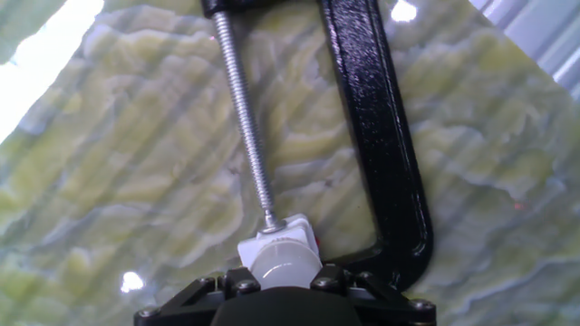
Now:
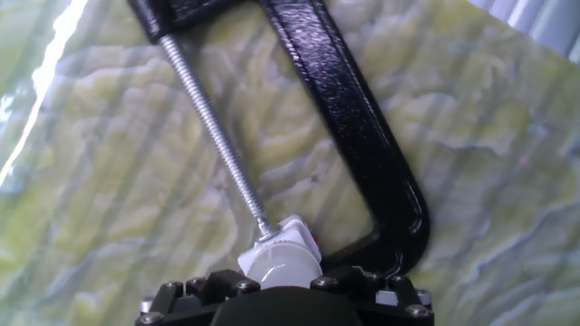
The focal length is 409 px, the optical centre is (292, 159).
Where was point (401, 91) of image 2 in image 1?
[432, 118]
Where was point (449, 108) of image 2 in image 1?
[475, 144]
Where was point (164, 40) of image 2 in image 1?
[218, 16]
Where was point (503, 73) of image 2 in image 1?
[536, 124]
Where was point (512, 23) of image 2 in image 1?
[556, 79]
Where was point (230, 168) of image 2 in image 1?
[250, 156]
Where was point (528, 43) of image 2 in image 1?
[568, 100]
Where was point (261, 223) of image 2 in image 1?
[268, 215]
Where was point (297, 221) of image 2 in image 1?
[303, 220]
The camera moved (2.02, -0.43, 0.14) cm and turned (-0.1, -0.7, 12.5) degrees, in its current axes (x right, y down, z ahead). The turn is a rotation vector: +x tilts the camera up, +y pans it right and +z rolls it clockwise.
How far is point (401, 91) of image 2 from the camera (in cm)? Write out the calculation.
Same point in image 1: (432, 118)
Lens distortion: small
Corrected for the turn = (432, 118) rotated by (0.1, 0.7, -12.5) degrees = (425, 87)
Disparity in x = 425 − 401 = 24 px
Pixels from centre = 425 − 292 = 133 px
Depth = (focal length × move right − pixels from centre × move ahead) / disparity = (409 × 2.02 − 133 × 0.14) / 24 = (826.18 − 18.62) / 24 = 807.56 / 24 = 33.6 cm
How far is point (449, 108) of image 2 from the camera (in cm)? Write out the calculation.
Same point in image 1: (475, 144)
Lens distortion: small
Corrected for the turn = (475, 144) rotated by (0.1, 0.7, -12.5) degrees = (473, 103)
Disparity in x = 473 − 449 = 24 px
Pixels from centre = 473 − 292 = 181 px
Depth = (focal length × move right − pixels from centre × move ahead) / disparity = (409 × 2.02 − 181 × 0.14) / 24 = (826.18 − 25.34) / 24 = 800.84 / 24 = 33.4 cm
